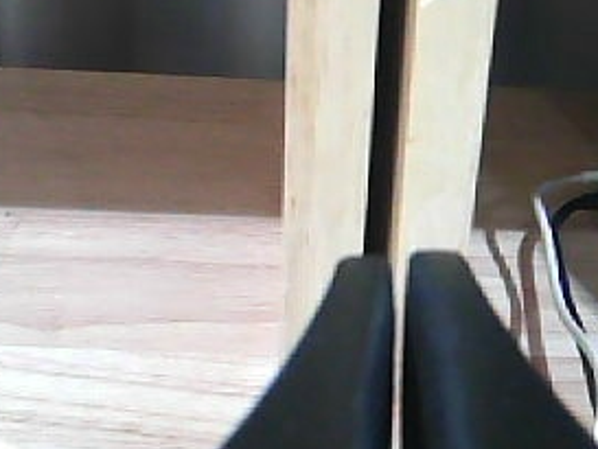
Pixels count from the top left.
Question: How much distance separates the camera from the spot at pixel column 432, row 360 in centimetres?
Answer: 10.0cm from the camera.

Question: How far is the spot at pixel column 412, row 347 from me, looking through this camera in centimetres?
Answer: Depth: 10.7cm.

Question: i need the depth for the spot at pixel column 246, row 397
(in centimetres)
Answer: Estimated at 35.2cm.

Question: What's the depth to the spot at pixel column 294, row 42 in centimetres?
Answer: About 20.5cm.

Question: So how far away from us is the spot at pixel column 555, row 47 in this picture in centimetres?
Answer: 57.7cm, roughly.

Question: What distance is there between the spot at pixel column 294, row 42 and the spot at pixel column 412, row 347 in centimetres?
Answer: About 10.9cm.

